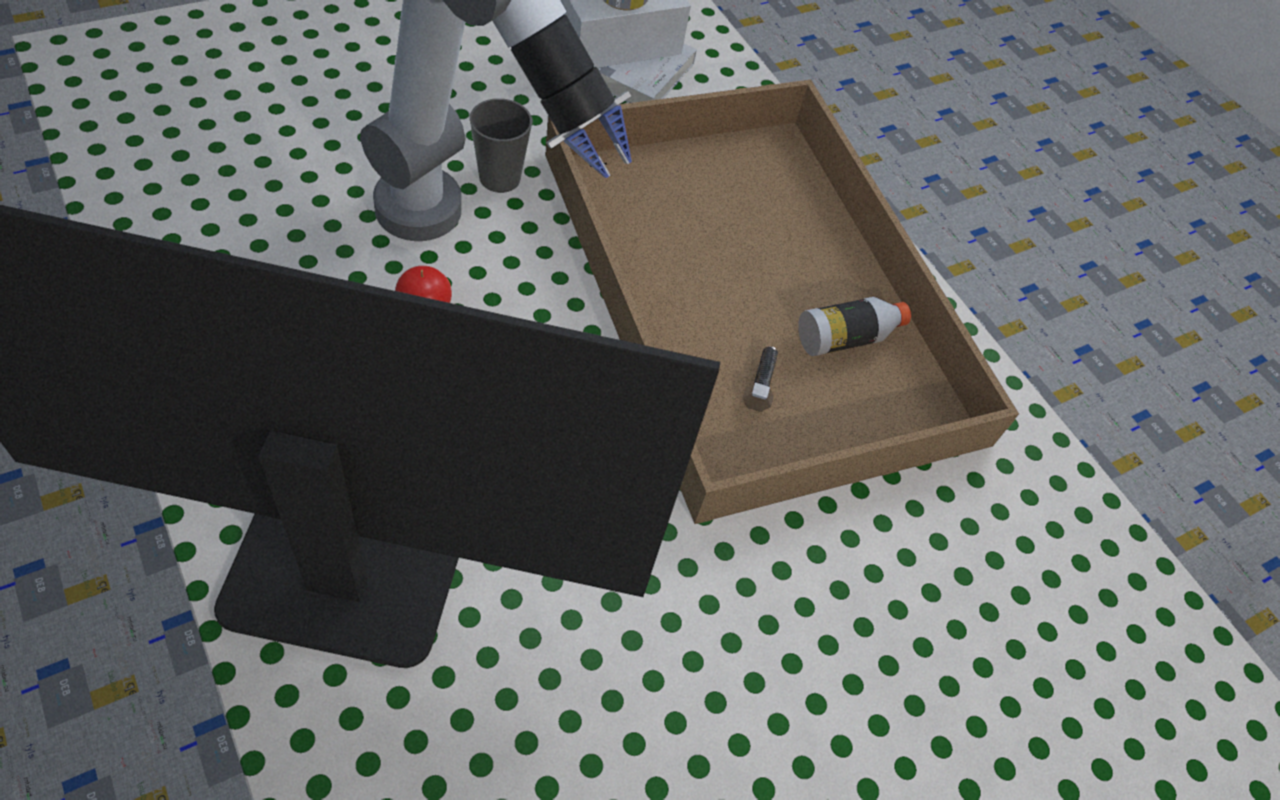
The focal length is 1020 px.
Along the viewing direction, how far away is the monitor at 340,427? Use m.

It's 0.80 m away.

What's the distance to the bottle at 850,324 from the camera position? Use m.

1.26 m or so.

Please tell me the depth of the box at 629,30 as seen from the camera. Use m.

About 1.48 m from the camera.

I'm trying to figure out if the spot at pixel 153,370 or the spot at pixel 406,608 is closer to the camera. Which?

The spot at pixel 153,370.

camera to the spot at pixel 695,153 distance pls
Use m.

1.47 m.

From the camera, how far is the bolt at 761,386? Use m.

The camera is 1.22 m from the bolt at 761,386.

